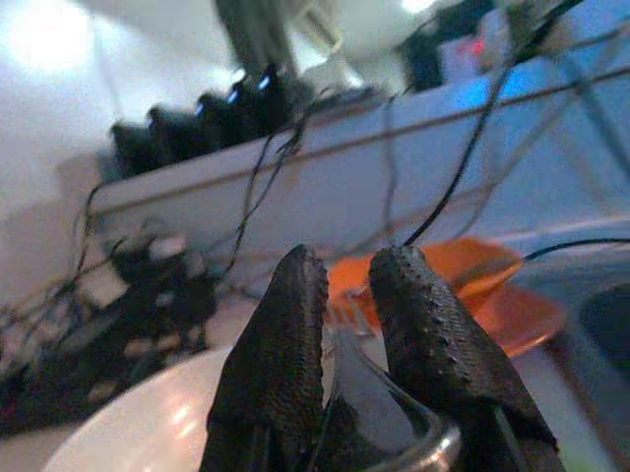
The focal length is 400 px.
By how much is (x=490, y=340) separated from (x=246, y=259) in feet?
1.792

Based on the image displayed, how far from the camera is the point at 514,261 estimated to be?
0.323 metres

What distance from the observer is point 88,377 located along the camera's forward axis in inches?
13.84

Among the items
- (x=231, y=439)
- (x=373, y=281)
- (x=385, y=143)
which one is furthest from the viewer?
(x=385, y=143)

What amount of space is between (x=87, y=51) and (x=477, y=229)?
788 millimetres

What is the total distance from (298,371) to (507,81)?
0.476 m

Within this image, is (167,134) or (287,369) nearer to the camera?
(287,369)

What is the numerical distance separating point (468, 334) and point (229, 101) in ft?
2.124

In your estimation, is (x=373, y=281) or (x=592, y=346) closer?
(x=373, y=281)

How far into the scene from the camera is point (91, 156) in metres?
0.711

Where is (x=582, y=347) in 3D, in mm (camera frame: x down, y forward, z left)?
(81, 284, -191)

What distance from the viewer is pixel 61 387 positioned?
1.135 feet

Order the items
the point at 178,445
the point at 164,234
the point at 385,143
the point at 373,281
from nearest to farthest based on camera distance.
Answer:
the point at 373,281 < the point at 178,445 < the point at 385,143 < the point at 164,234

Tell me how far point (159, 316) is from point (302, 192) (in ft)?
0.817

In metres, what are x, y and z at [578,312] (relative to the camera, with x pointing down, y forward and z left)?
(0.067, 0.339, -0.225)

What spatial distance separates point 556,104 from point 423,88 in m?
0.167

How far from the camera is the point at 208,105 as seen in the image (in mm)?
650

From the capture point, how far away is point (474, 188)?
477mm

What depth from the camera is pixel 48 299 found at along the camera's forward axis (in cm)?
58.6

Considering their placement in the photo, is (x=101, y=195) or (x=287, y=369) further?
(x=101, y=195)

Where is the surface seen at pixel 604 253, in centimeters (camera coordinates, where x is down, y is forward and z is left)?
(2.1, 44.3, -32.4)

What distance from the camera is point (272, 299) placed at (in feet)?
0.253

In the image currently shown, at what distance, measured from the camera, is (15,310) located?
1.795 feet
